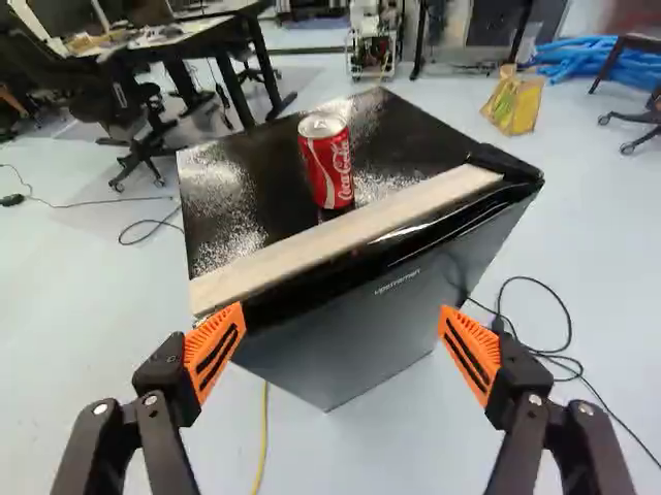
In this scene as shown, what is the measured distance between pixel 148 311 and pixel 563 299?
189.3 centimetres

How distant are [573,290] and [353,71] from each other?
2.680m

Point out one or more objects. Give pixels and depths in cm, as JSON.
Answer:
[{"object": "red can", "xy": [331, 164], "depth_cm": 28.4}, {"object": "fridge", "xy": [362, 330], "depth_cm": 41.3}]

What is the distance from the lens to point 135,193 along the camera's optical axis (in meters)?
1.810

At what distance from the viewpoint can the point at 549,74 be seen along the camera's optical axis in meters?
2.282

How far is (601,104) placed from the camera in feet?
6.332

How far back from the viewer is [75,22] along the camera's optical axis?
164.8 cm

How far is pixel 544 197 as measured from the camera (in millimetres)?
1397

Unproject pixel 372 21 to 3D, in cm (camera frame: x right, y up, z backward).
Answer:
(30.1, 222.1, -227.0)

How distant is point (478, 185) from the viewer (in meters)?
0.337

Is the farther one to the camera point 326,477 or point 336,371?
point 326,477

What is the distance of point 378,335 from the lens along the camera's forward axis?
47.5 cm

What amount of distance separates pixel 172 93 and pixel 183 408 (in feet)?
13.366

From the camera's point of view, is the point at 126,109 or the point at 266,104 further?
the point at 266,104

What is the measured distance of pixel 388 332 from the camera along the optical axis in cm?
49.1

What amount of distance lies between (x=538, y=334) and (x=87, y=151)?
12.482 ft

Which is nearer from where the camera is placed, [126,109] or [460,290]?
[460,290]

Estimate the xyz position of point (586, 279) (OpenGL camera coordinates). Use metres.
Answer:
(1.100, -0.100, -1.081)
